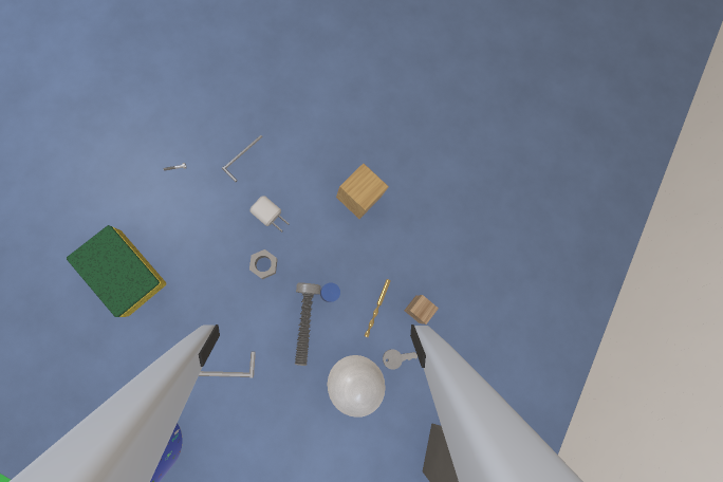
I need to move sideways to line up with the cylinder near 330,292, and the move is 6 millimeters to the right.
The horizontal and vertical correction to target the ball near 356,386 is 35 millimeters to the right and 175 millimeters down.
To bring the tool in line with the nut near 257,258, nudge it left.
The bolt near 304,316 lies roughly 261 millimeters from the fingertips.
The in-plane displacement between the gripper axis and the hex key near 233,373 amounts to 112 millimeters to the left and 198 millimeters down.
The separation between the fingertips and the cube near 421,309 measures 295 millimeters.
